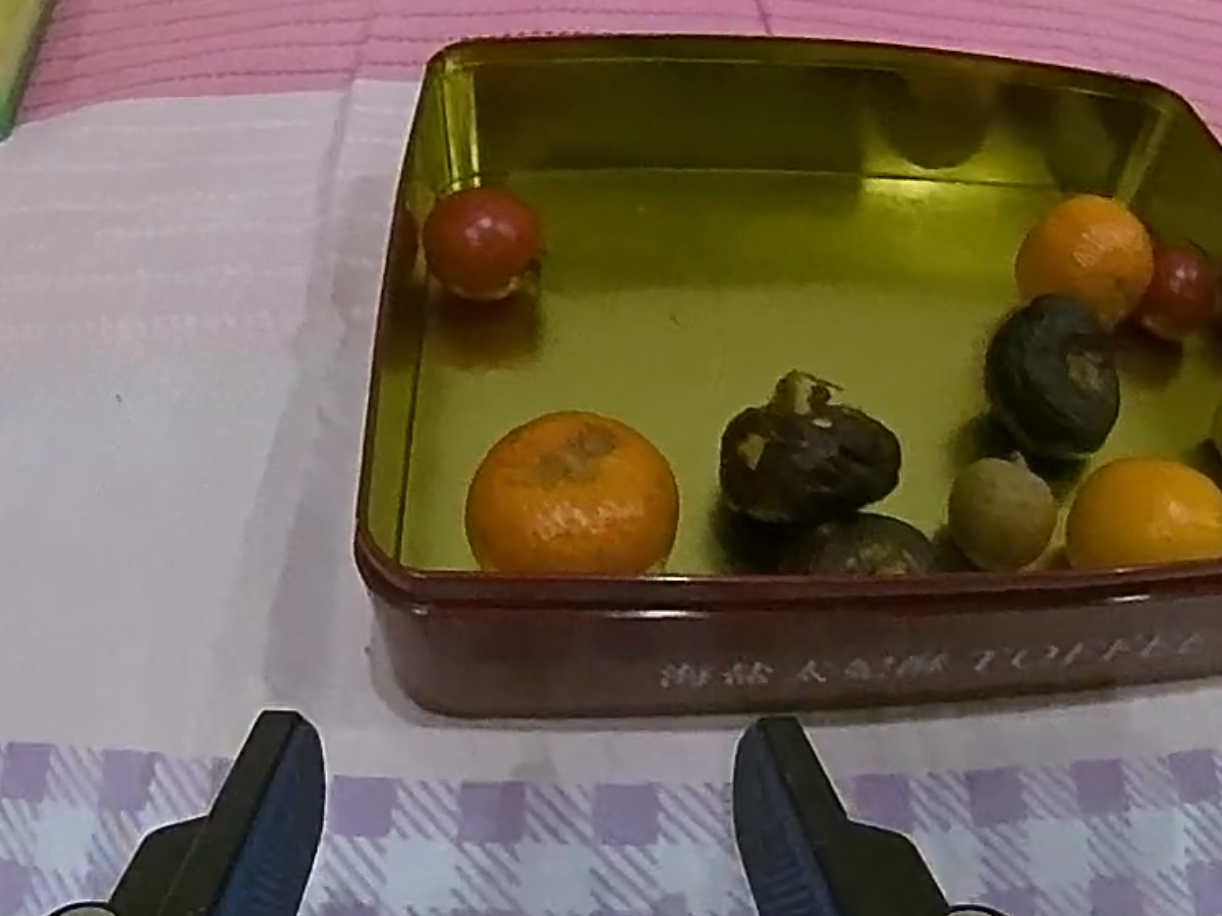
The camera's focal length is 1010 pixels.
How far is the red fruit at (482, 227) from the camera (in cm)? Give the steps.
True size: about 3.0 cm
Edge pixels: (482, 188), (482, 301)
Size in the image = 301 - 188 = 113 px
Depth = focal length * true size / size in the image = 1010 * 3.0 / 113 = 26.8 cm
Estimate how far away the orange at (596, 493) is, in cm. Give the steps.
True size: about 4.1 cm
Edge pixels: (467, 493), (678, 493)
Size in the image = 678 - 467 = 211 px
Depth = focal length * true size / size in the image = 1010 * 4.1 / 211 = 19.6 cm
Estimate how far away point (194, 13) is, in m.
0.39
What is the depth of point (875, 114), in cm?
27.7
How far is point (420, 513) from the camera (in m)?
0.23
